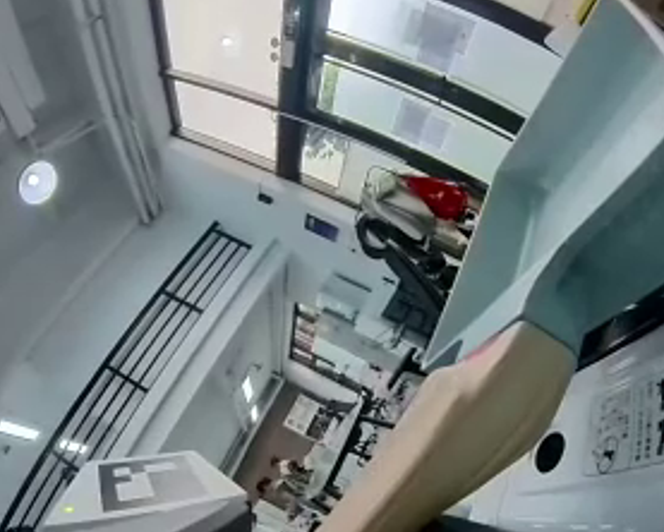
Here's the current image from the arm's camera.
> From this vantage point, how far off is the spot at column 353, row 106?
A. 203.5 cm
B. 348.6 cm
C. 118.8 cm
B
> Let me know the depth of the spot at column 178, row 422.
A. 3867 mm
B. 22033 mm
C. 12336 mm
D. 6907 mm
A
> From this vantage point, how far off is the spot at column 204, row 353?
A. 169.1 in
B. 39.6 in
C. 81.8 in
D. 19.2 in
A
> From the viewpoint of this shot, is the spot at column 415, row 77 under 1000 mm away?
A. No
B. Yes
A
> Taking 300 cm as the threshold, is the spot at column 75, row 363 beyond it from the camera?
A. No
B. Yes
B
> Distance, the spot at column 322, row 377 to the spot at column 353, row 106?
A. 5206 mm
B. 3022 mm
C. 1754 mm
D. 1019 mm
A
